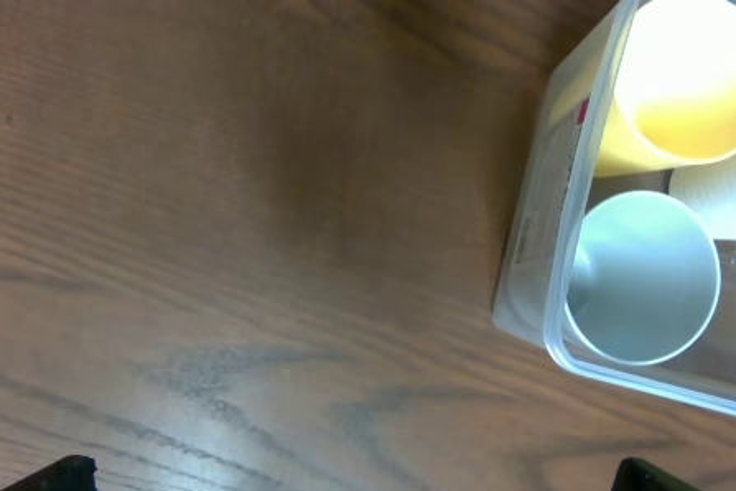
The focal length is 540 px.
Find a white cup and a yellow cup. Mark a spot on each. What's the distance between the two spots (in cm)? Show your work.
White cup: at (644, 285), depth ≈ 27.4 cm
Yellow cup: at (695, 76), depth ≈ 25.5 cm
Offset across the image ≈ 10.1 cm
Depth offset = 27.4 - 25.5 = 1.9 cm
Straight-line distance = √(offset across the image² + depth offset²) = √(10.1² + 1.9²) = 10.3 cm
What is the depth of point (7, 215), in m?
0.289
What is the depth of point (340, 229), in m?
0.307
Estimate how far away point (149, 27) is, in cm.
29.4
